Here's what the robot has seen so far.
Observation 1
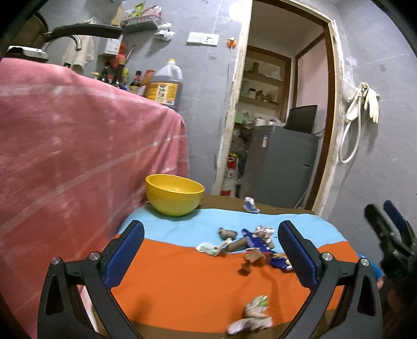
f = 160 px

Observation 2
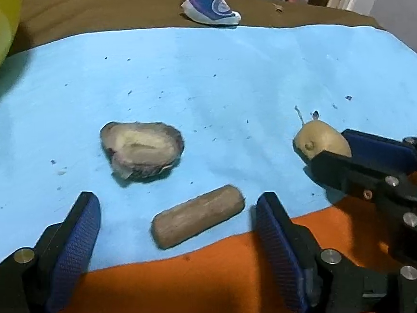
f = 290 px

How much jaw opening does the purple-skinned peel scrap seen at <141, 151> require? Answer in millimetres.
roughly 36 mm
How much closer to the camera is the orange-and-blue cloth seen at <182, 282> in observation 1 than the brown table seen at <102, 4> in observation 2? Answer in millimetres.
42 mm
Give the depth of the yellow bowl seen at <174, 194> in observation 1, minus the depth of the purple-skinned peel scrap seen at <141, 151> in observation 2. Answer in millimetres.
175 mm
